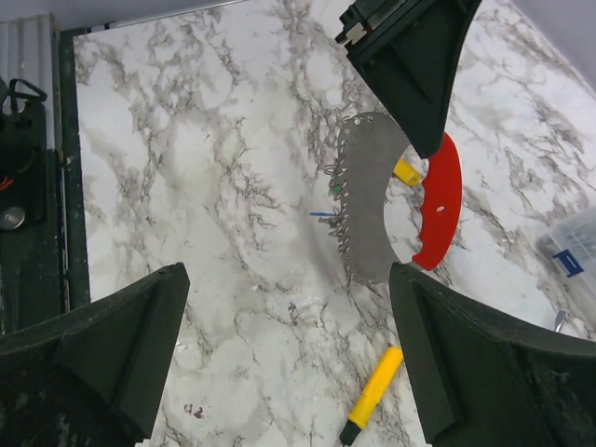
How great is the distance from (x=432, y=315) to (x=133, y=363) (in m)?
0.085

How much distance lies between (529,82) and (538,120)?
71mm

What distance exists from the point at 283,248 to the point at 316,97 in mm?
232

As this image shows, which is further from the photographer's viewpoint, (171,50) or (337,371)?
(171,50)

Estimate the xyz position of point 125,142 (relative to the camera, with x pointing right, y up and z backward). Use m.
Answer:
(-0.235, 0.113, -0.486)

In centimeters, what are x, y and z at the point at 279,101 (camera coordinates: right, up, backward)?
(-3.0, 17.6, -51.3)

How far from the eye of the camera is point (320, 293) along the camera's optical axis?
0.397 metres

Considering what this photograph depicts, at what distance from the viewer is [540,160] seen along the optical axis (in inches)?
18.44

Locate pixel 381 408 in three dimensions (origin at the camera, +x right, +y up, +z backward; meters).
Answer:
(0.078, -0.176, -0.350)

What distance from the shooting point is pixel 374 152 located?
9.98 inches

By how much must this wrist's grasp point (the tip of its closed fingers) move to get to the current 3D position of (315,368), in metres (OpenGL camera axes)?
(0.020, -0.123, -0.216)

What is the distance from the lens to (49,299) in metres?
0.397

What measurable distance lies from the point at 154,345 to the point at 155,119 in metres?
0.455

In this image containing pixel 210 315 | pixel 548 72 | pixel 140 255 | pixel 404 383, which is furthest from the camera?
pixel 548 72

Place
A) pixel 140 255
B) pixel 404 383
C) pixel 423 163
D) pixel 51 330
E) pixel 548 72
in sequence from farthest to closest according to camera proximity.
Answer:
1. pixel 548 72
2. pixel 423 163
3. pixel 140 255
4. pixel 404 383
5. pixel 51 330

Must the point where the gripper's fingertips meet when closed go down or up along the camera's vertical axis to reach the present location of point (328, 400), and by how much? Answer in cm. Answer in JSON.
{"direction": "down", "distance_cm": 15.0}

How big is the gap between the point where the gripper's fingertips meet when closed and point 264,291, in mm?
257

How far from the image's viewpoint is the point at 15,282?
0.405 m

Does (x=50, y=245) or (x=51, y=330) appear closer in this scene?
(x=51, y=330)

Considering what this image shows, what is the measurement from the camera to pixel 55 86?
1.750ft

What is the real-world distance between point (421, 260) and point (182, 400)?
10.36 inches

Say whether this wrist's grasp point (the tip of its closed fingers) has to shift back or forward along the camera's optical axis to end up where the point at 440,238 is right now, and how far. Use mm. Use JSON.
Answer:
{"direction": "forward", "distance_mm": 132}

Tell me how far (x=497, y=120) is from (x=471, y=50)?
0.138 metres

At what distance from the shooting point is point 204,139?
1.597 ft

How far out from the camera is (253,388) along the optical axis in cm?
35.8

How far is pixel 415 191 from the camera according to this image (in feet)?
1.478
